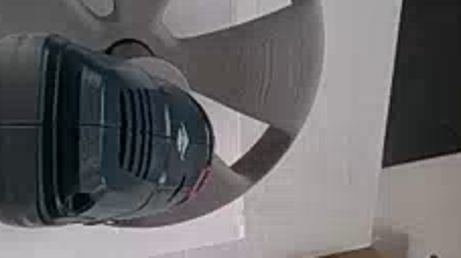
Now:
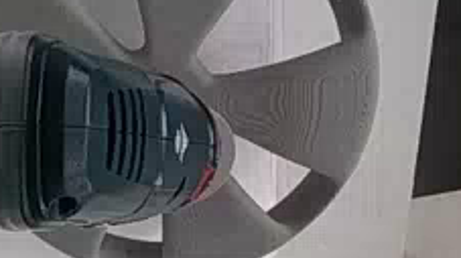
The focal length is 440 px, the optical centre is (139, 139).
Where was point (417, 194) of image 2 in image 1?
[387, 163]
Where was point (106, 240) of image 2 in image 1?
hidden
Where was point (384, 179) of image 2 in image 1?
[356, 149]
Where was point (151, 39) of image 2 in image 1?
[119, 6]
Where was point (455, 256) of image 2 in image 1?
[423, 222]
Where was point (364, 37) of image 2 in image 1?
[311, 1]
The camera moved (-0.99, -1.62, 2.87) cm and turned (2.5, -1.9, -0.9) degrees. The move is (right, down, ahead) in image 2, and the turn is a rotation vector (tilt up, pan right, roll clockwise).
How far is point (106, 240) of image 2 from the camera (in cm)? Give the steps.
Same point in image 1: hidden, so can't triangulate
Depth by eye ≈ 35.5 cm
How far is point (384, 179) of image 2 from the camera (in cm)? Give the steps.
Same point in image 1: (356, 149)
Lens distortion: small
Without the rotation = (356, 149) rotated by (-2.5, 1.9, 0.9) degrees = (375, 172)
Parallax in x = 375 - 384 = -9 px, too small to triangulate
Depth by eye ≈ 113.3 cm
